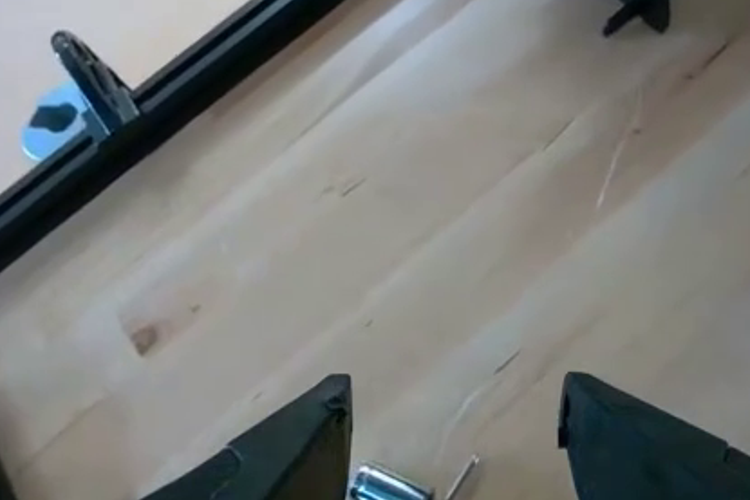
what's the forward distance to the small silver cylinder located at (x=382, y=491) from the fingertips along the tool axis
Use millimeters.
=> about 75 millimeters
Across and up/down, how far is the small silver cylinder located at (x=382, y=491) from where the TCP is pointing? Use millimeters.
=> left: 21 millimeters, then down: 80 millimeters
